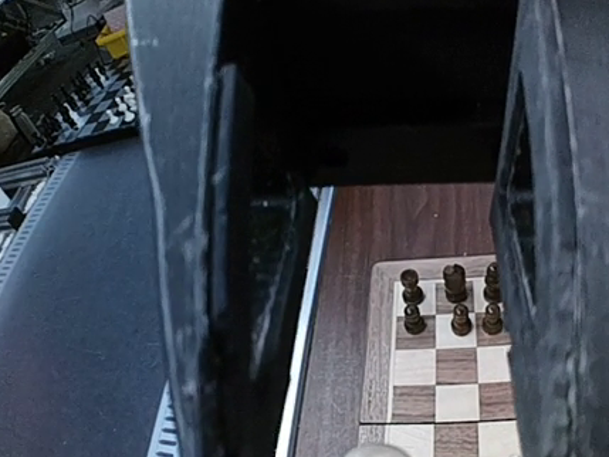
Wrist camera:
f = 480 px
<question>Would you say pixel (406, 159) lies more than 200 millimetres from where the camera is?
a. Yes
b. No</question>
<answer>b</answer>
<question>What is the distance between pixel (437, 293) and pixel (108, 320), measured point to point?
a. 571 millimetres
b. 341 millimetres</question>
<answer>b</answer>
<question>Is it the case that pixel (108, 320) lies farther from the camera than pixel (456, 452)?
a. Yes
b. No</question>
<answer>a</answer>
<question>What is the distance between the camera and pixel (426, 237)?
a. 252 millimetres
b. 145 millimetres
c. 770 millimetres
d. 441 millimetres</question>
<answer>d</answer>
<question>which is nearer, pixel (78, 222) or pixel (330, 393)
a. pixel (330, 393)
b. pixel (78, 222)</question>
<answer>a</answer>
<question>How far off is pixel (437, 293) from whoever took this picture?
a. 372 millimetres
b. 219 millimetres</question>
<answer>a</answer>
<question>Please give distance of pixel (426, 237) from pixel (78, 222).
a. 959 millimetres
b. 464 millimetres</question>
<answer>b</answer>
